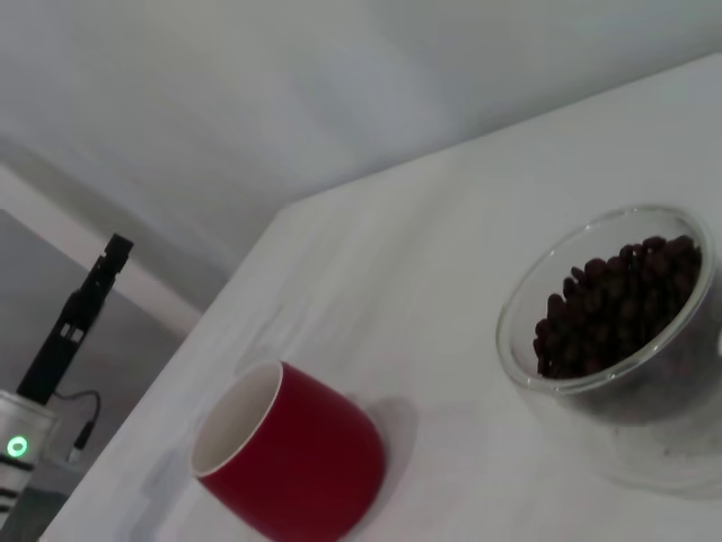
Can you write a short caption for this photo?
A tilted view of a white tabletop with a red cup and a clear container of dark beans.
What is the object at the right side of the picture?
It is a clear glass container holding dark brown beans.
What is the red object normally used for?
Holding drinks
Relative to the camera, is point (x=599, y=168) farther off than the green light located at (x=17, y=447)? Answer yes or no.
No.
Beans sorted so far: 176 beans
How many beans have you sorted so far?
I have sorted 176 beans so far.
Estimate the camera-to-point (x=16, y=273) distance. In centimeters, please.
153.6 cm.
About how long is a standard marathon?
A standard marathon is about 42.2 kilometres long.
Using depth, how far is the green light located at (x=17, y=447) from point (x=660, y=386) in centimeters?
48.1 cm.
